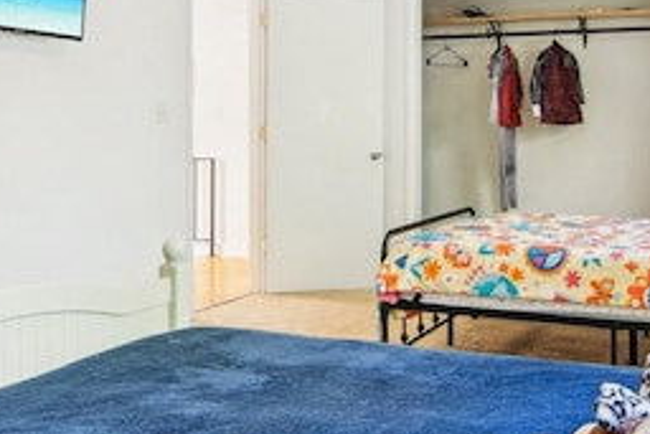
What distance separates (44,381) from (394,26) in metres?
4.03

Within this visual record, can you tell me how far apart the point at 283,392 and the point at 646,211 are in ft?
13.9

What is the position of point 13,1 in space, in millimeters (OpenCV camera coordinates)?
(-1294, -907, 3517)

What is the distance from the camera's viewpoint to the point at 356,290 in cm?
548

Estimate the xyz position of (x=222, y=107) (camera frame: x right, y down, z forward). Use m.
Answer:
(-0.81, -0.89, 6.75)

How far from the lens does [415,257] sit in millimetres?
3703

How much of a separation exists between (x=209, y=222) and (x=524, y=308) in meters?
3.71

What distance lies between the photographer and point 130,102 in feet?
14.2

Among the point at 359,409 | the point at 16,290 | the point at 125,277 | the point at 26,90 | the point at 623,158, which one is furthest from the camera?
the point at 623,158

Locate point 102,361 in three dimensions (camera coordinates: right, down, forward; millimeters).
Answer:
(-536, 342, 2141)

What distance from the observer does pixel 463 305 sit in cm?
368

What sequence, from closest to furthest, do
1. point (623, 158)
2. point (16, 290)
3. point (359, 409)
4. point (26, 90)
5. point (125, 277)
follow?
1. point (359, 409)
2. point (16, 290)
3. point (26, 90)
4. point (125, 277)
5. point (623, 158)

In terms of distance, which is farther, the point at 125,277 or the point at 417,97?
the point at 417,97

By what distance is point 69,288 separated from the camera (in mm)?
2258

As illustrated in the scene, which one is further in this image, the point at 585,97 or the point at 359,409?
the point at 585,97

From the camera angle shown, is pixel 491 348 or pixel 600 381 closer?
pixel 600 381

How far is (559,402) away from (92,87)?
117 inches

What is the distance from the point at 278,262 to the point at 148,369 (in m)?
3.40

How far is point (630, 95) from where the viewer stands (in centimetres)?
550

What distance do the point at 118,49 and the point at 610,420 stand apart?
3313 mm

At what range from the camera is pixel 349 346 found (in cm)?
228

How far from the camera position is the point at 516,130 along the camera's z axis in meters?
5.82

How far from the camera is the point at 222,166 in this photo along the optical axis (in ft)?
22.3
